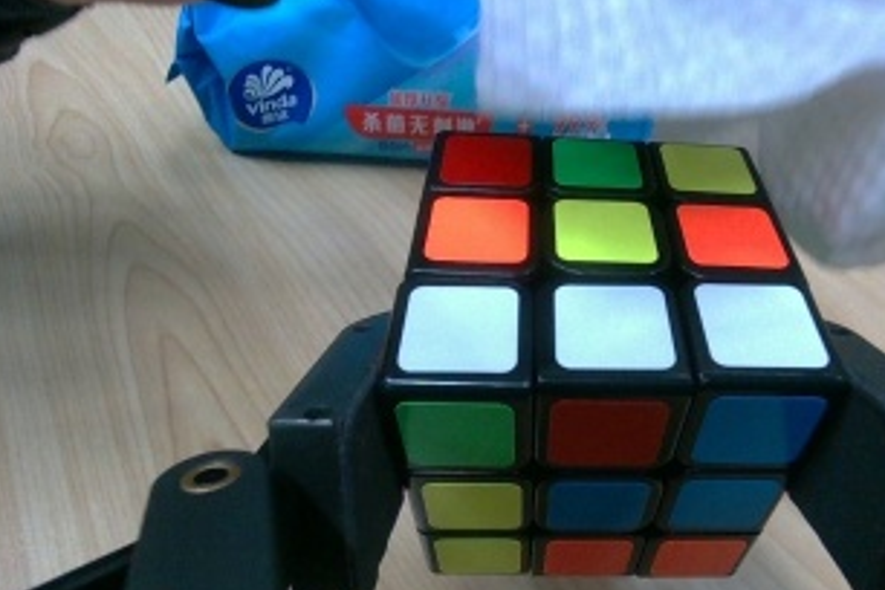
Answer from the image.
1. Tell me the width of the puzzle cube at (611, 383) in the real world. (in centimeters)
5 centimeters
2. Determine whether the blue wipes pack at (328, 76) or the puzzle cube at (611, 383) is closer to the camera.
The puzzle cube
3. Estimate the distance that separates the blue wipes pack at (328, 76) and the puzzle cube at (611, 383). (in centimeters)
23 centimeters
